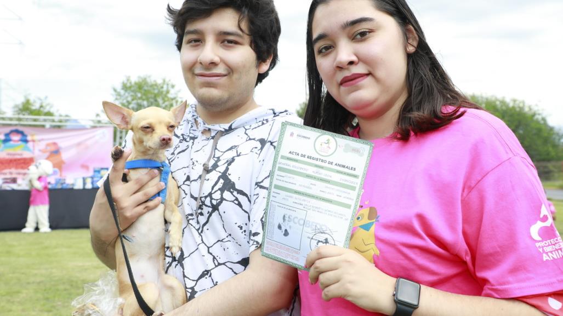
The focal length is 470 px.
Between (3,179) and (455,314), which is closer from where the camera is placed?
(455,314)

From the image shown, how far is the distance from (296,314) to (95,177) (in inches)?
497

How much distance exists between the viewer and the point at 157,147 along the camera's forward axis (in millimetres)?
2480

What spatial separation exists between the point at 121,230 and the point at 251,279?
90 cm

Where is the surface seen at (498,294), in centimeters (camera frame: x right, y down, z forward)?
(67, 42, 146)

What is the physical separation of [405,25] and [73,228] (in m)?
13.7

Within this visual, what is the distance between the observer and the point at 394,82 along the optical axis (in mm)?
1787

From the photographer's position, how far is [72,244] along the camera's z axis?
36.1 ft

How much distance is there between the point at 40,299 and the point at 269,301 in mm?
6135

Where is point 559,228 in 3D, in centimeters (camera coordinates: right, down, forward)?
(746, 190, 1270)

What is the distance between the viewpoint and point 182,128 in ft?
8.97

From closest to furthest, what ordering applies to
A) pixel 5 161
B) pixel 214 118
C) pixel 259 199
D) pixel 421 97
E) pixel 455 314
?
pixel 455 314 < pixel 421 97 < pixel 259 199 < pixel 214 118 < pixel 5 161

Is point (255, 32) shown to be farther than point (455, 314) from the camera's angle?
Yes

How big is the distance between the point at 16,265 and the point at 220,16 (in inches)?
331

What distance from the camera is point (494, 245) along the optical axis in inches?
57.7

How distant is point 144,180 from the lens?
8.38 feet

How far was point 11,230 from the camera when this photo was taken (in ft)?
42.8

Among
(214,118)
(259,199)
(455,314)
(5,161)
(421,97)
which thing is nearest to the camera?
(455,314)

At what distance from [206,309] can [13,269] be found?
811cm

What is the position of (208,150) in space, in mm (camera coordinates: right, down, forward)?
(-380, -37, 2447)

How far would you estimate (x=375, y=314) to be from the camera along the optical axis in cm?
166

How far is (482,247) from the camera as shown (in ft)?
4.89

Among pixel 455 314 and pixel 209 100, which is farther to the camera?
pixel 209 100
